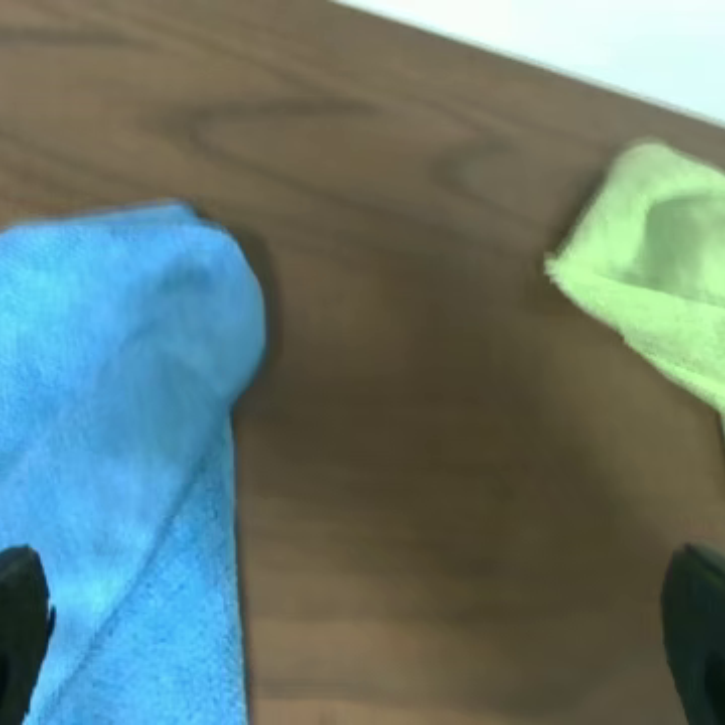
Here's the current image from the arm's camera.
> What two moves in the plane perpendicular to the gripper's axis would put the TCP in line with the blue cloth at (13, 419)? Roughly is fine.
It's 11 cm left and 4 cm down.
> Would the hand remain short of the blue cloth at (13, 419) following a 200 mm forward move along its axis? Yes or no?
no
